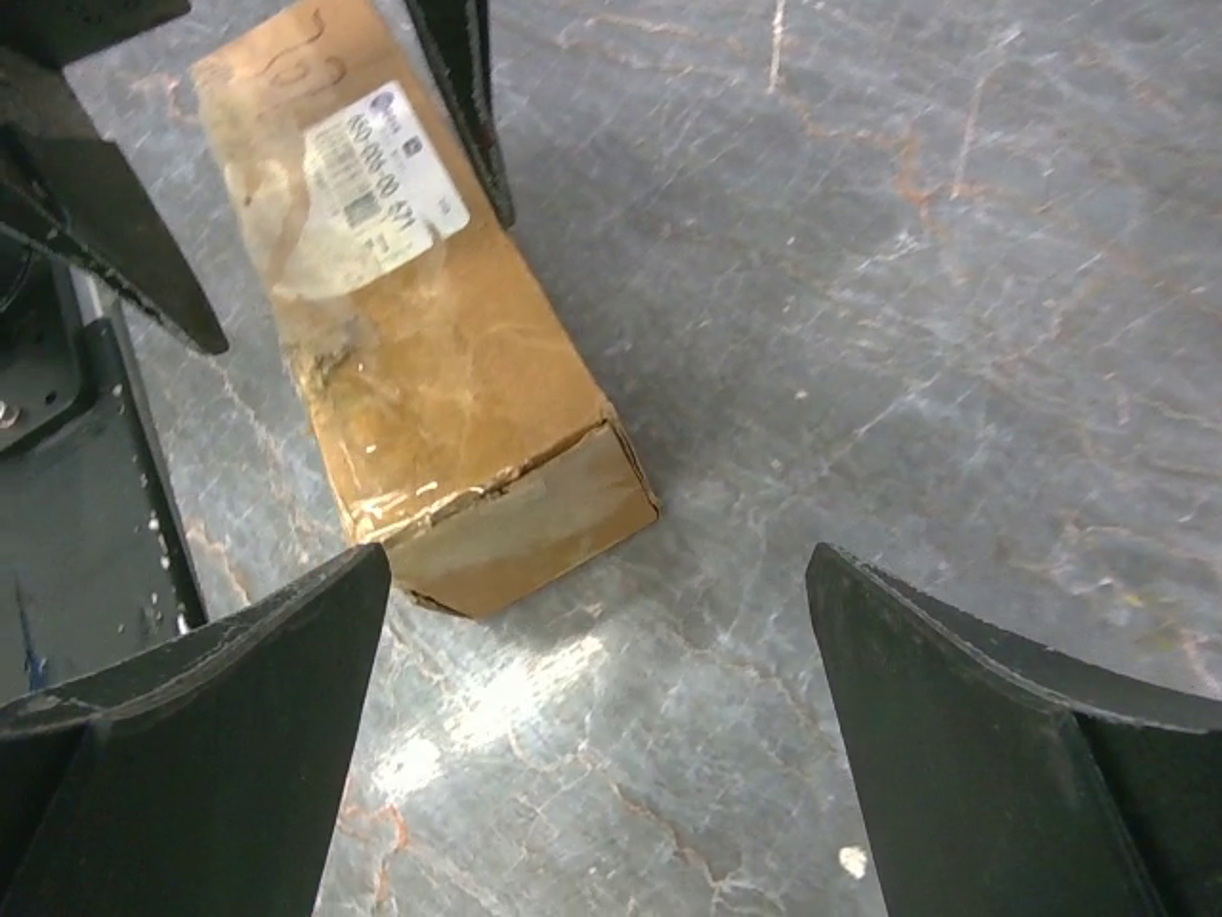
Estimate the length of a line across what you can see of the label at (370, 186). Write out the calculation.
True span ≈ 4.4 cm
Edges: (310, 220), (434, 152)
Apparent span = √((434 − 310)² + (220 − 152)²) = 141 px
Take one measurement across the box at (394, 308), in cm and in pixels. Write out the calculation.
True span ≈ 7.1 cm
Edges: (290, 369), (510, 242)
Apparent span = √((510 − 290)² + (369 − 242)²) = 254 px
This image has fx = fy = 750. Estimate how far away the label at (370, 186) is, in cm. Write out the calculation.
Distance from the camera = focal length × true span / apparent span = 750 × 4.4 / 141 = 23.4 cm
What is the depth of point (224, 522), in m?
0.28
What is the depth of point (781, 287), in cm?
26.3
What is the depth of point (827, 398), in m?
0.24
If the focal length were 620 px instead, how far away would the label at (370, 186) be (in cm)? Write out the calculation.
Distance from the camera = focal length × true span / apparent span = 620 × 4.4 / 141 = 19.3 cm
